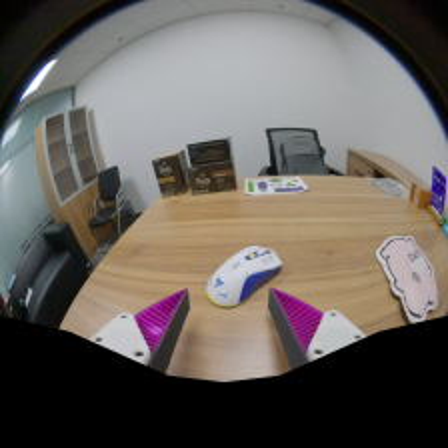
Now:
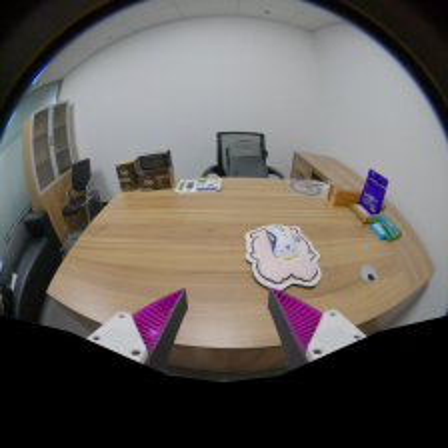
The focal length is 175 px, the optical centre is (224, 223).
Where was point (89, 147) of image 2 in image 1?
[115, 154]
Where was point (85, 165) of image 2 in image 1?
[112, 173]
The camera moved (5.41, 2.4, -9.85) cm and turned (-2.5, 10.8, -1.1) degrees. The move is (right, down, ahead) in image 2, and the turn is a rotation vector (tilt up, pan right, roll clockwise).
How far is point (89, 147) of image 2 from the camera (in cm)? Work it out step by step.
Match in image 1: (115, 154)
Lens distortion: too large to triangulate
Depth by eye ≈ 178.2 cm
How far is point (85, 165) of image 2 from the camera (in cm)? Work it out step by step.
Match in image 1: (112, 173)
Lens distortion: too large to triangulate
Depth by eye ≈ 167.4 cm
